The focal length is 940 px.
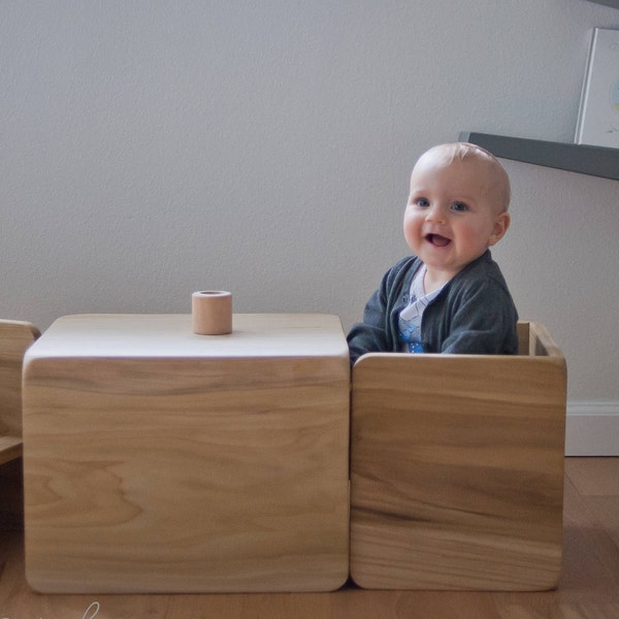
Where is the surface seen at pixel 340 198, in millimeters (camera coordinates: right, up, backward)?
(53, 187, -1583)

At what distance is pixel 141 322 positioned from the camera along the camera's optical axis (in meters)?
1.32

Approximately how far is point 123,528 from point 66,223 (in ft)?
2.03

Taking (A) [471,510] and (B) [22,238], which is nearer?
(A) [471,510]

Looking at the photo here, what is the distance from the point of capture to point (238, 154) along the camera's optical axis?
1.56 metres

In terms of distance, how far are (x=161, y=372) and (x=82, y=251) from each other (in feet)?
1.77

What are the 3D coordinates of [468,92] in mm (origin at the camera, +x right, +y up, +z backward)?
(265, 361, -1562)

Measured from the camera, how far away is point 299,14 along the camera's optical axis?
153 cm

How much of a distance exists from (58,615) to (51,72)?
0.86m

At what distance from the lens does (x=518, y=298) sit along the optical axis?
5.35 ft

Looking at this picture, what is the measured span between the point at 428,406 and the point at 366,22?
712 mm

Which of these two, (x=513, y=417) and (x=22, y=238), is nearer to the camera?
(x=513, y=417)

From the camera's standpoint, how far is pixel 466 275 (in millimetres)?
1247

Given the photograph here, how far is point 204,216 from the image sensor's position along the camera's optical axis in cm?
157

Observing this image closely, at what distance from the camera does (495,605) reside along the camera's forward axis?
44.8 inches

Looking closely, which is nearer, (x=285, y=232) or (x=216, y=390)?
(x=216, y=390)

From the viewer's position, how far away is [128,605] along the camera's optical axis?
1129 mm

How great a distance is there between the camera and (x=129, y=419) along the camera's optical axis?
1.12 m

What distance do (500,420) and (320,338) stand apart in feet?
0.81

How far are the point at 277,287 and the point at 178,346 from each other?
0.46m

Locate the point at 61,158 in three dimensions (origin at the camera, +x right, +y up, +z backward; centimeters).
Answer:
(-41, 25, -155)
